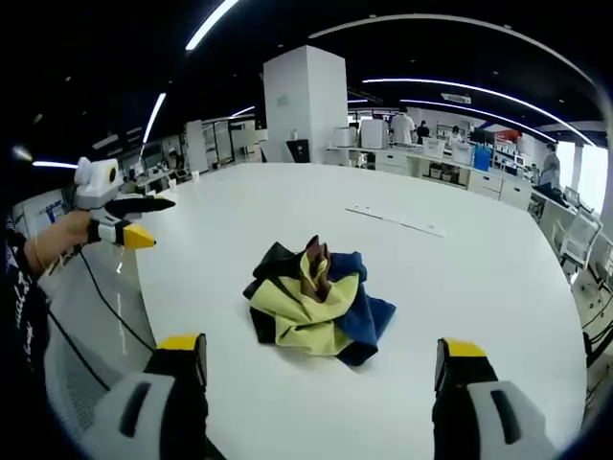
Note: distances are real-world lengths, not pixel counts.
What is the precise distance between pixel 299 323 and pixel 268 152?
347.4 centimetres

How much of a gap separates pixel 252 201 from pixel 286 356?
2.056 ft

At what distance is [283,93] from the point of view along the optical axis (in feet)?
8.009

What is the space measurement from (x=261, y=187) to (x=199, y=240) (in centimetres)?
48.0

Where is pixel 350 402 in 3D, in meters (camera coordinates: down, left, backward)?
(0.164, -0.034, -0.161)

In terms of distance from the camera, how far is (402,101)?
4.863 metres

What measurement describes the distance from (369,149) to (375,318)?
2.401m

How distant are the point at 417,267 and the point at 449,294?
85 millimetres

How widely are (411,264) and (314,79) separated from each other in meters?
3.044

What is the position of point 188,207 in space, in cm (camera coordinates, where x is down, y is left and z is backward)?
(-17.5, 59.1, -77.4)

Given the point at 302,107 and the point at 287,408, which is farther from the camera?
the point at 302,107

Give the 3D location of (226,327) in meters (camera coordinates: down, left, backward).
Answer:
(0.118, 0.131, -0.253)

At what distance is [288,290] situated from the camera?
24.4 cm

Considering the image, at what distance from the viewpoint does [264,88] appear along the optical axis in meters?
2.562

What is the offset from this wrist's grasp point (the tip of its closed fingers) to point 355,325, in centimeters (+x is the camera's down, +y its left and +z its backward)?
(4.0, -3.5, -9.9)

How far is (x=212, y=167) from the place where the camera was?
216.84 inches

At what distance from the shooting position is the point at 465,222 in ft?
1.622

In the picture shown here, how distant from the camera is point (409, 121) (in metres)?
3.294

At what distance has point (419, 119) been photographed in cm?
493.0

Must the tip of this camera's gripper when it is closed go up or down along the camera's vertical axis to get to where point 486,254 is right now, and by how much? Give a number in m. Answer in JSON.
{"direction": "up", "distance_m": 0.035}

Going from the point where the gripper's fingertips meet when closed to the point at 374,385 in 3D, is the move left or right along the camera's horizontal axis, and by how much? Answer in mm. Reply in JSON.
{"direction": "right", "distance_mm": 51}

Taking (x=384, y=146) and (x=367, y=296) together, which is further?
(x=384, y=146)

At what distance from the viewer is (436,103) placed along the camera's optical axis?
417.7cm

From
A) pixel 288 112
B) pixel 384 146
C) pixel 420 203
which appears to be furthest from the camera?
pixel 288 112

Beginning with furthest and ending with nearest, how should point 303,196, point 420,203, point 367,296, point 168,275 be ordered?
point 303,196
point 420,203
point 168,275
point 367,296

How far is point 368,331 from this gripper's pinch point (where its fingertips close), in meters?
0.114

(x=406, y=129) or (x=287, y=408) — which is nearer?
(x=287, y=408)
